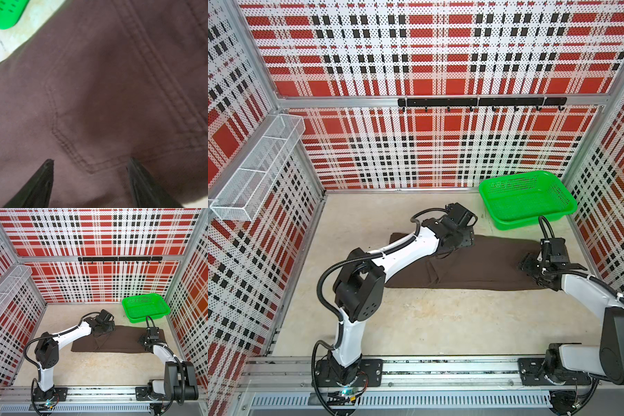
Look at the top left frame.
Q1. How far is the stitched back pocket near (120, 108) displaced sideways from the gripper fingers (cm)?
A1. 2.8 cm right

Q2. In the wrist camera image, does the gripper need to move up or down to point straight at the stitched back pocket near (120, 108)?
A2. up

Q3. gripper pushed 6 cm where it points... still short of the stitched back pocket near (120, 108)? Yes or no?
A3. no

